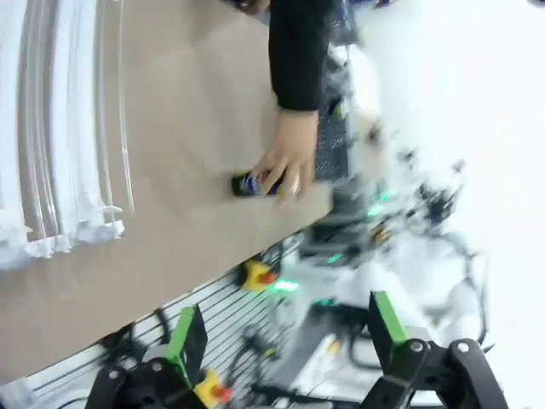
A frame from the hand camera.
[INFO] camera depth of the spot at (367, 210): 261.7 cm
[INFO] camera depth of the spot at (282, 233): 83.7 cm
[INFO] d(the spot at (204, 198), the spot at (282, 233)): 32.1 cm
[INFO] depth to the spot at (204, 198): 56.3 cm
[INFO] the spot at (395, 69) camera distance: 415.5 cm
